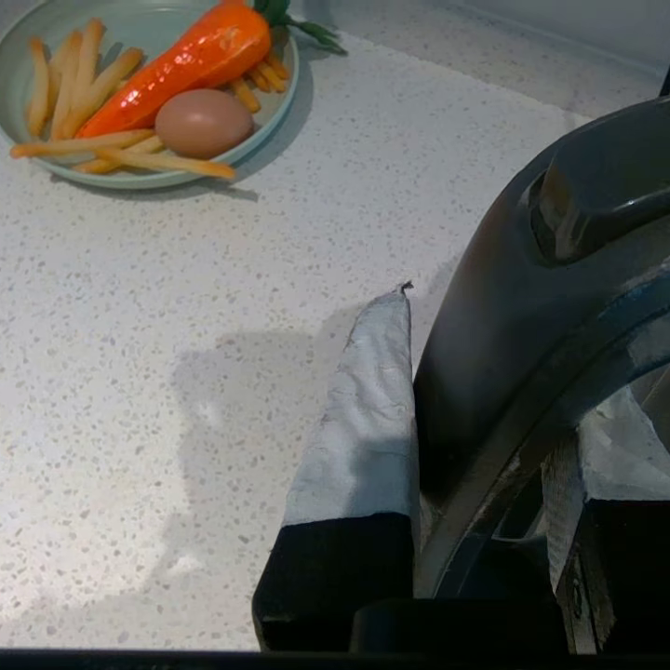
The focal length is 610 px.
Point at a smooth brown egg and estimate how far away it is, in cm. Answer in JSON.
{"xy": [204, 124], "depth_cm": 37.4}
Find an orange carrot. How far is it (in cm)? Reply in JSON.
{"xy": [181, 61], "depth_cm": 39.1}
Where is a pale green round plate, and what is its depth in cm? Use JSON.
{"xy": [8, 92], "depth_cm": 39.7}
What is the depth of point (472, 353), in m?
0.102
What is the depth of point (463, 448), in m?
0.102
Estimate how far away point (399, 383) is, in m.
0.104
